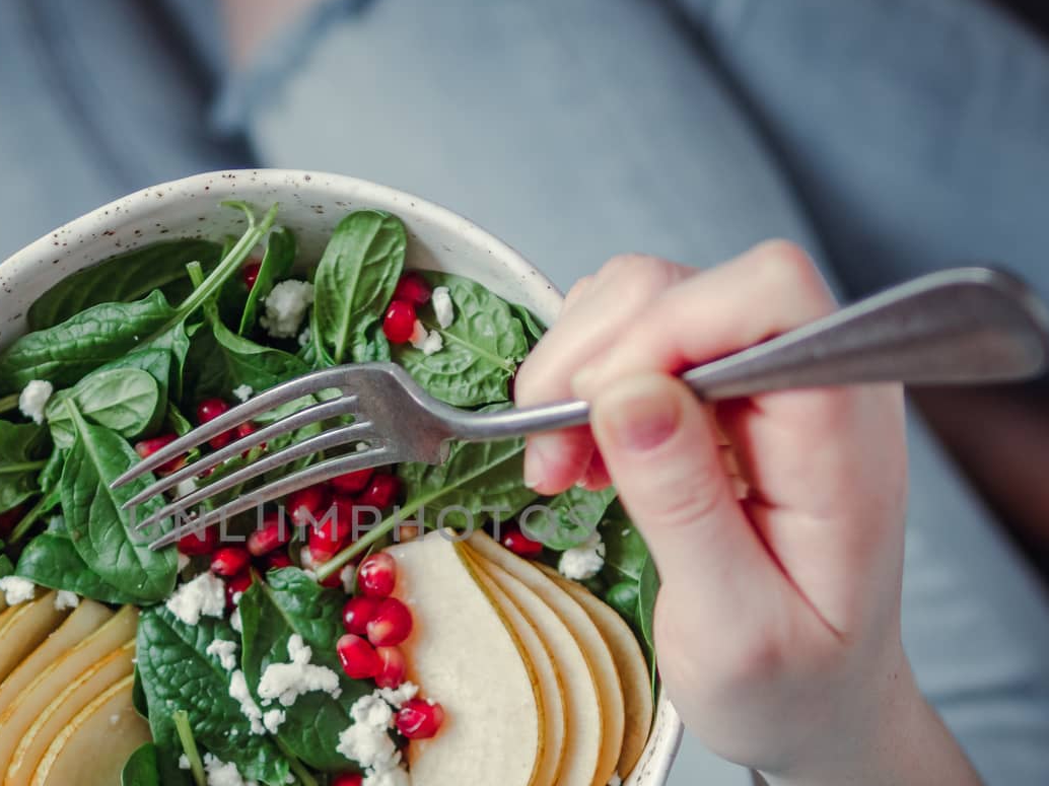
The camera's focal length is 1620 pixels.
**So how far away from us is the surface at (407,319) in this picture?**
36.8 cm

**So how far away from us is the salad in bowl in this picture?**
37.1 cm

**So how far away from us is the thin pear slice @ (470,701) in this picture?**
37.5 cm

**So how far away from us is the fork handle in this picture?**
28.0 cm

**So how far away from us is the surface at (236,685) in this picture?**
36.9 cm

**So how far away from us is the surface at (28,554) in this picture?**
36.7 cm

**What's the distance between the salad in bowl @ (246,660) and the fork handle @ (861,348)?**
15.7 cm

